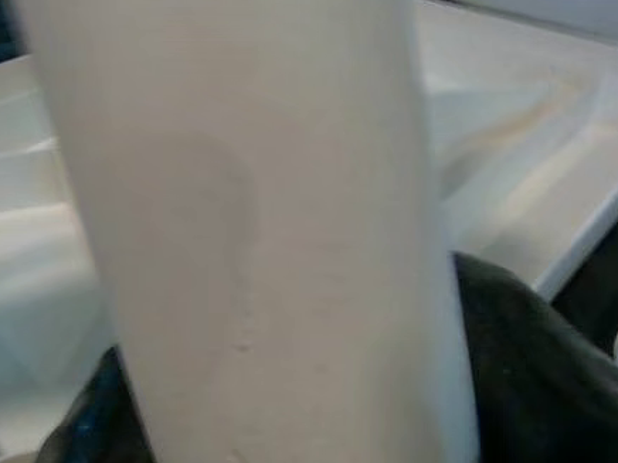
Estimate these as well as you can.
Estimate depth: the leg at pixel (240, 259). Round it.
Approx. 2 in.

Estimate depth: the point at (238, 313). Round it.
Approx. 2 in.

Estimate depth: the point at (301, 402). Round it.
Approx. 2 in.

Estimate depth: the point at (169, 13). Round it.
Approx. 2 in.

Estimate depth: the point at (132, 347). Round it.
Approx. 2 in.

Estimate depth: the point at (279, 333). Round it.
Approx. 2 in.

